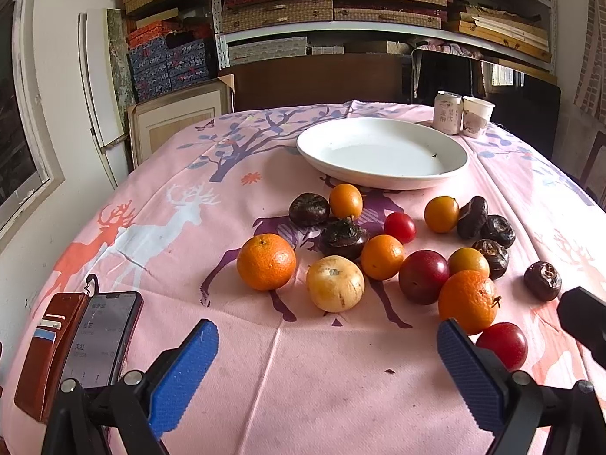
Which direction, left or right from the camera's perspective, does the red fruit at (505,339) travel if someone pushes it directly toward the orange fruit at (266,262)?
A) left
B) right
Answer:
A
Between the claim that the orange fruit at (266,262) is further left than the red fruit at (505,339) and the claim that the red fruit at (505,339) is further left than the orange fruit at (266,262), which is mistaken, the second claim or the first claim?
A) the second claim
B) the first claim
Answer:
A
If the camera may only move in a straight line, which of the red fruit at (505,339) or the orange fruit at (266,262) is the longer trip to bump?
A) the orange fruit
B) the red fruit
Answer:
A
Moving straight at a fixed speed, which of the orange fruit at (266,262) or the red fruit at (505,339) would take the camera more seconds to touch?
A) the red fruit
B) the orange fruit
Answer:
B
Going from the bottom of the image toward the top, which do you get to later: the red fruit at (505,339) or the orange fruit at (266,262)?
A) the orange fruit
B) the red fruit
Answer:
A
